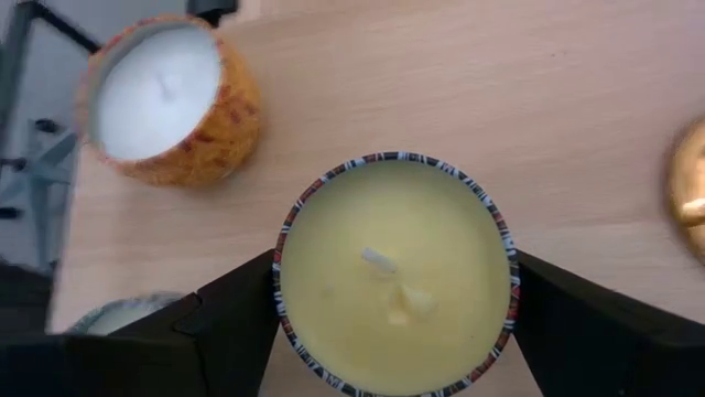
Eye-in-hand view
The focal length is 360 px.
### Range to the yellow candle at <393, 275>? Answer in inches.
3.4 inches

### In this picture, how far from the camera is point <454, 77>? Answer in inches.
5.3 inches

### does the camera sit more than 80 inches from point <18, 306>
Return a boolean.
false

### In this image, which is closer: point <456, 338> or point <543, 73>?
point <456, 338>

